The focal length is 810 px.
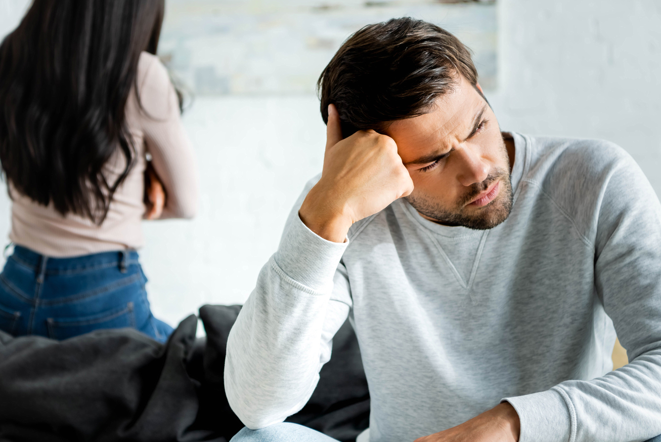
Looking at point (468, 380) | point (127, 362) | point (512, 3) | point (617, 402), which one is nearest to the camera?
point (617, 402)

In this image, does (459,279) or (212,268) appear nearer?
(459,279)

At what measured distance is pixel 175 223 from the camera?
3088 mm

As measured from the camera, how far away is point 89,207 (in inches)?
66.8

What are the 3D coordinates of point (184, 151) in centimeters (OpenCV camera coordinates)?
(-33, -16, 181)

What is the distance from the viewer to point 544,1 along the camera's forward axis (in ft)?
9.10

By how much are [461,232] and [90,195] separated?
846 mm

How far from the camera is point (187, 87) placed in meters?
2.98

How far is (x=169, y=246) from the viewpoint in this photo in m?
3.09

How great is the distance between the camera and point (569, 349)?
123 cm

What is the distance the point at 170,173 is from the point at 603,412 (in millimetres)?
1119

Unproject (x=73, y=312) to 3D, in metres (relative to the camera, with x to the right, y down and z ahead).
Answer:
(-0.56, 0.20, 1.74)

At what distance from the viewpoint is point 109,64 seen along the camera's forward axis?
66.4 inches

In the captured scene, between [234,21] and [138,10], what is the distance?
1.25 m

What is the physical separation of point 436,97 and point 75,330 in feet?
3.28

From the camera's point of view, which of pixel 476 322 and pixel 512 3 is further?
pixel 512 3

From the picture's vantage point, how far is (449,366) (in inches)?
49.0

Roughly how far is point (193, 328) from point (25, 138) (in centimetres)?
54

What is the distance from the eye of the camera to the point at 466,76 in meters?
1.22

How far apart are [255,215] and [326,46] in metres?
0.67

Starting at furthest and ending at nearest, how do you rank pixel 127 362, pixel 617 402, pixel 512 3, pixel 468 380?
pixel 512 3
pixel 127 362
pixel 468 380
pixel 617 402

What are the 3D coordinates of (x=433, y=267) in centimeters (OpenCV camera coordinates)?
(16, 7, 129)

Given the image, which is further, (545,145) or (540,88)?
(540,88)
